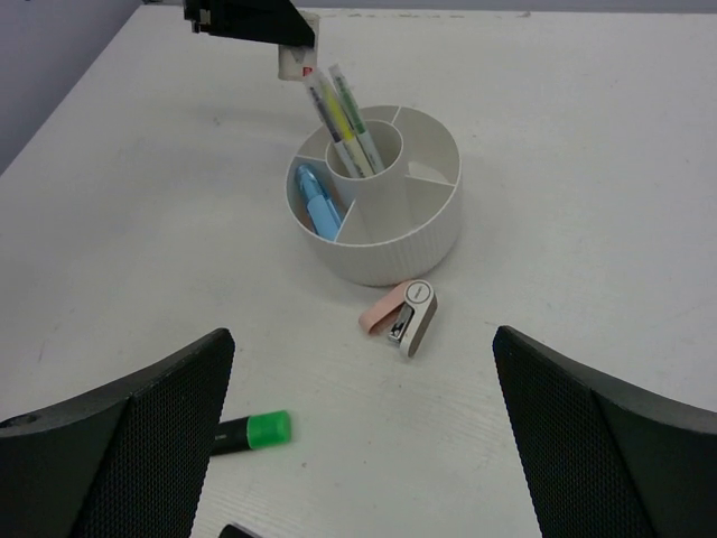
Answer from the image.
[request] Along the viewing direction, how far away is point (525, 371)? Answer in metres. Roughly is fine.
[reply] I'd say 0.12 metres.
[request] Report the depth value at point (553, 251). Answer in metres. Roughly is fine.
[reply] Approximately 0.40 metres.
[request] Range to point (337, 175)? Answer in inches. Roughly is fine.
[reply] About 13 inches from the camera.
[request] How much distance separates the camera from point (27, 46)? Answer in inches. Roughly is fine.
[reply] 26 inches.
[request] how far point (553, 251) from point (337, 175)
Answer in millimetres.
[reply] Around 208 millimetres, point to point.
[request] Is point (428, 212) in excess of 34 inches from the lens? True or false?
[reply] False.
